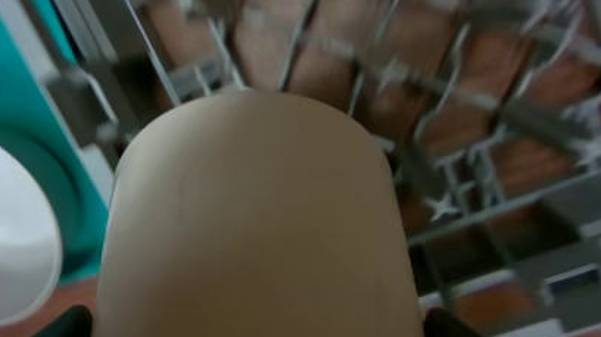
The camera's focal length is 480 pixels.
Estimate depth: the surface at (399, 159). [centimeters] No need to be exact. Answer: approximately 25 centimeters
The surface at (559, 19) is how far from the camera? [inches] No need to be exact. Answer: approximately 9 inches
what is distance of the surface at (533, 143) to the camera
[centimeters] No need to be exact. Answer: approximately 26 centimeters
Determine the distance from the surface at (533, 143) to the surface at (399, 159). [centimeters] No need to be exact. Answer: approximately 7 centimeters
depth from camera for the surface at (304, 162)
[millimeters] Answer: approximately 85 millimeters
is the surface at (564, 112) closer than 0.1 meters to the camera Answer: no
